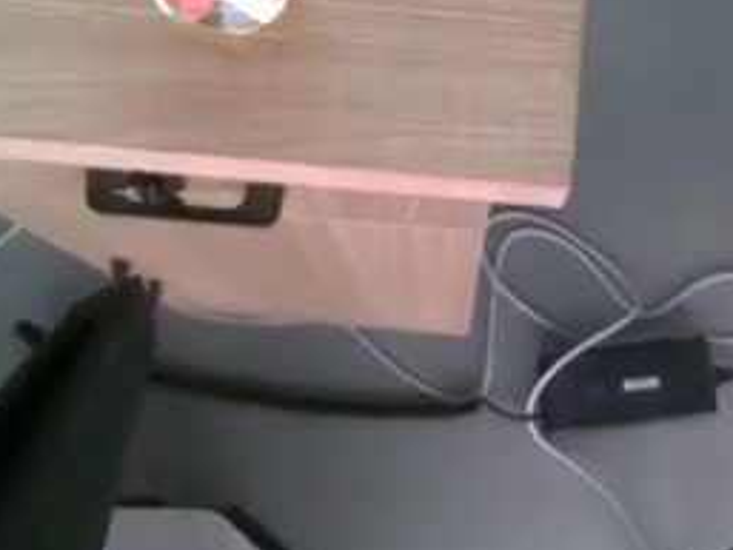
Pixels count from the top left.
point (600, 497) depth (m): 1.077
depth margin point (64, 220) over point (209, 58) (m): 0.210
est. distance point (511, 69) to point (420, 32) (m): 0.045
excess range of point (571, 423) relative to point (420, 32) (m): 0.635
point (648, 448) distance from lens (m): 1.085
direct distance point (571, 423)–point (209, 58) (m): 0.753
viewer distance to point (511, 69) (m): 0.426
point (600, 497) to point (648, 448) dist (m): 0.083
